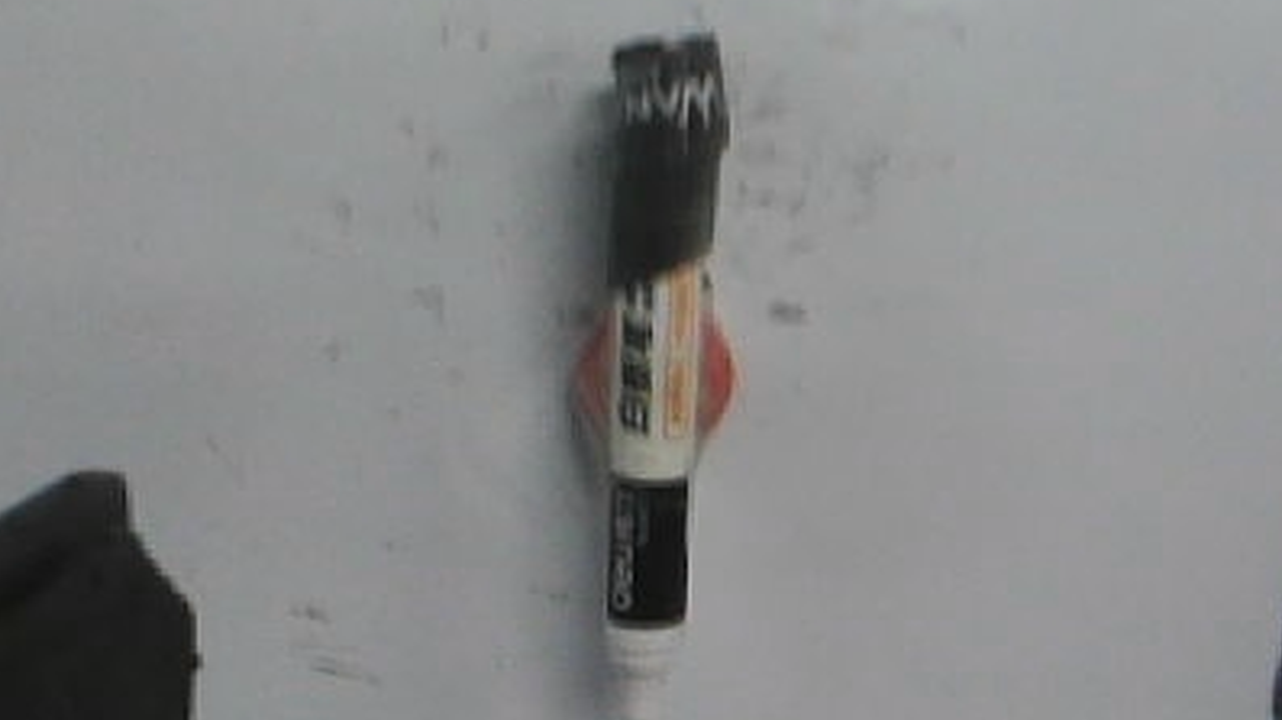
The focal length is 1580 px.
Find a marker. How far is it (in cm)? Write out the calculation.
Position in the image: (660, 366)
Endpoints: (586, 405), (724, 405)
Apparent size = 724 - 586 = 138 px
True size ~ 2.6 cm
Depth = focal length * true size / apparent size = 1580 * 2.6 / 138 = 29.8 cm
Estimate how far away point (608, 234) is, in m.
0.306
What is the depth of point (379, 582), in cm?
31.8
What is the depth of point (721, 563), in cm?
32.1
